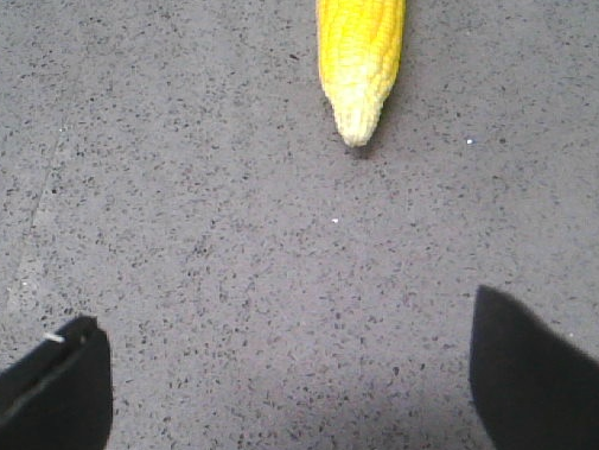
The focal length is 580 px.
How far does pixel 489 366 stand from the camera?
0.367 ft

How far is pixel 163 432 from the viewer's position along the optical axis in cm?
24.1

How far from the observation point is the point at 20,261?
275 millimetres

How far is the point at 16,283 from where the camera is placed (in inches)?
10.63

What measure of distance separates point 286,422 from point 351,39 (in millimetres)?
184

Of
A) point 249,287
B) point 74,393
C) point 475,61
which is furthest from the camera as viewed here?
point 475,61

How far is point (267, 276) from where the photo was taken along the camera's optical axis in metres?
0.27

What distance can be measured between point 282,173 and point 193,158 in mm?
48

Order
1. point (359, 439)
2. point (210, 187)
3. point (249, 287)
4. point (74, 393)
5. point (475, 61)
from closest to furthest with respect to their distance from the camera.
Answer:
point (74, 393)
point (359, 439)
point (249, 287)
point (210, 187)
point (475, 61)

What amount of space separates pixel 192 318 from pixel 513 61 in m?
0.23

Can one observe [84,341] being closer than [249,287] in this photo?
Yes

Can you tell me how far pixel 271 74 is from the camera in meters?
0.34

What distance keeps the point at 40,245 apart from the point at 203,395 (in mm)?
109

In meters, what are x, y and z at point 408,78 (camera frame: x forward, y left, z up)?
(0.335, -0.063, 0.084)

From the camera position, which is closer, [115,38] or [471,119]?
[471,119]

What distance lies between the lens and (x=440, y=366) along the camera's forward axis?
0.841 feet

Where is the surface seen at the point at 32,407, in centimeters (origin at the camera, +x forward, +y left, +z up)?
(8.5, 3.8, -2.6)

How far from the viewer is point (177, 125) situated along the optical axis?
0.32m

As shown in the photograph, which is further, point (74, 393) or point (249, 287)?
point (249, 287)

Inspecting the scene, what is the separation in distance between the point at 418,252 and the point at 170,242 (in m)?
0.12

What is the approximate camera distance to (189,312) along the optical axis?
0.27m

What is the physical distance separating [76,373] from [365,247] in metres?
0.20

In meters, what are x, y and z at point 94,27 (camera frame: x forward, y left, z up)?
(0.350, 0.125, 0.120)
